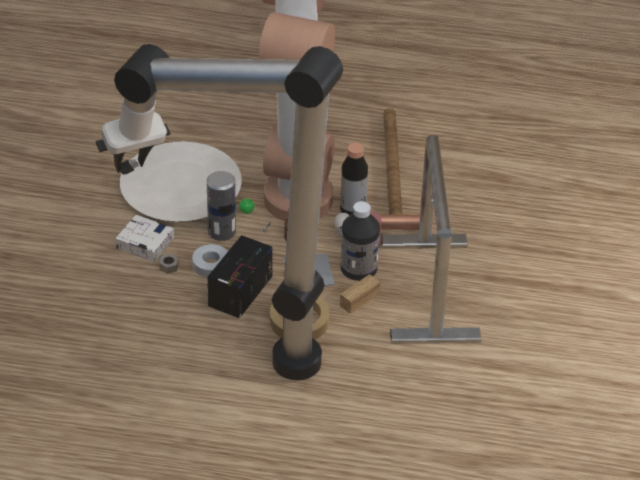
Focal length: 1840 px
The distance between the camera and the block at (359, 294) comes out to 3.3 m.
To grasp the box at (240, 276), the gripper must open about 0.1 m.
By my estimate, the box at (240, 276) is 3.2 m from the camera.
